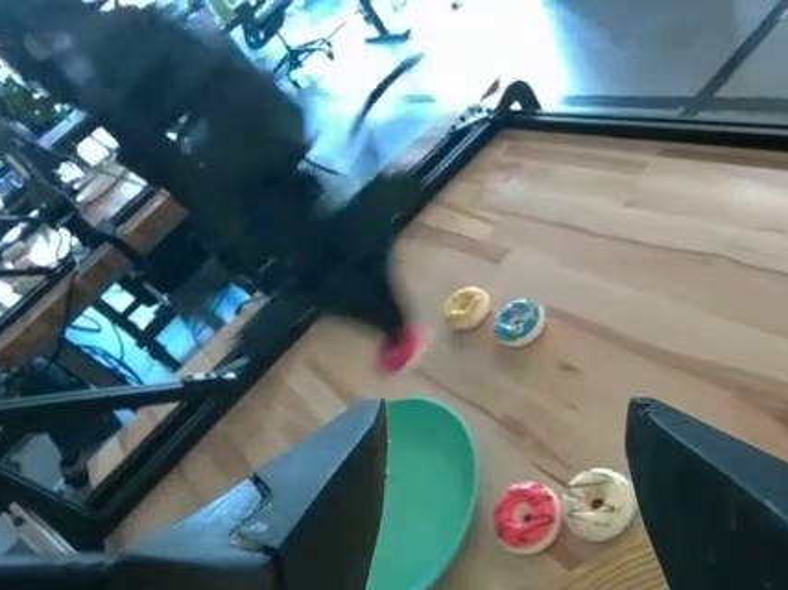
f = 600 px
My hand camera: how far up or down to the pink-frosted donut @ (528, 509) from my aim? (in meters) Down by 0.208 metres.
Is 1.1 metres more than the distance from the fingertips to the blue donut @ (521, 316)? Yes.
i need the depth for the pink-frosted donut @ (528, 509)
(in meters) 0.416 metres.
